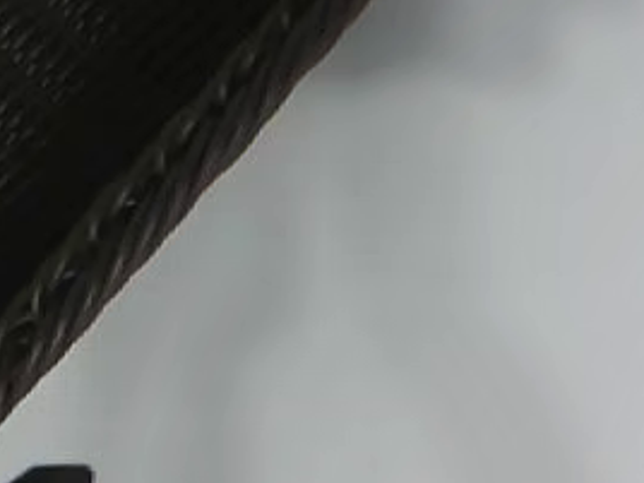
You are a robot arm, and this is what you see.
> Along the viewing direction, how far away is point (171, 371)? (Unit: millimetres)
352
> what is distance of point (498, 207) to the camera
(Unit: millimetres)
324
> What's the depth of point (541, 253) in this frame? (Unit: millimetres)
321
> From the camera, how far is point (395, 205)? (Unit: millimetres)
333
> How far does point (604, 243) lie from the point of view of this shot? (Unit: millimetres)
317
